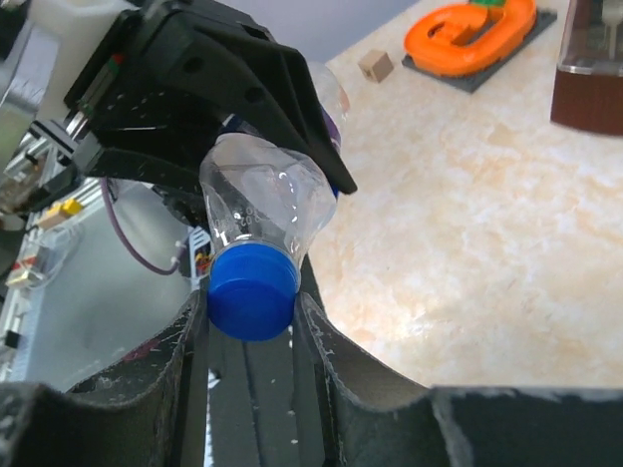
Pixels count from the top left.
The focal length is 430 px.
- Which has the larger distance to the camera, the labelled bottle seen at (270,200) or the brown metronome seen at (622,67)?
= brown metronome
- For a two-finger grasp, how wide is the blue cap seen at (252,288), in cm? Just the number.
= 2.7
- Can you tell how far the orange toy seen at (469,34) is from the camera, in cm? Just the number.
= 52.4
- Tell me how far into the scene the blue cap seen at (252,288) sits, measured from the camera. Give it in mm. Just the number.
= 134
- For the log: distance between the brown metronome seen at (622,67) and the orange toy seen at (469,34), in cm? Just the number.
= 21.7
